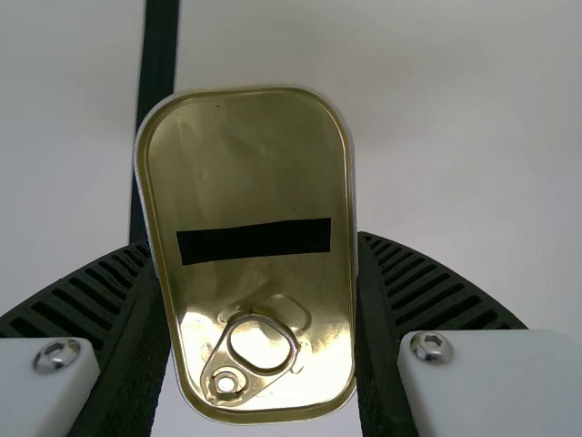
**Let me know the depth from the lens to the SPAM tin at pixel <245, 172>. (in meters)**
0.093 meters

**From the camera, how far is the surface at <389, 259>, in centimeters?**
10.2 centimeters

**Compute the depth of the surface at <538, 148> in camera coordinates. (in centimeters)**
20.7 centimeters

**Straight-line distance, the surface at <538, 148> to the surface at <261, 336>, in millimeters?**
201 millimeters

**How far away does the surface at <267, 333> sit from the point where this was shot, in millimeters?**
100 millimeters

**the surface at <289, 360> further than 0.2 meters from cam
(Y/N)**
N

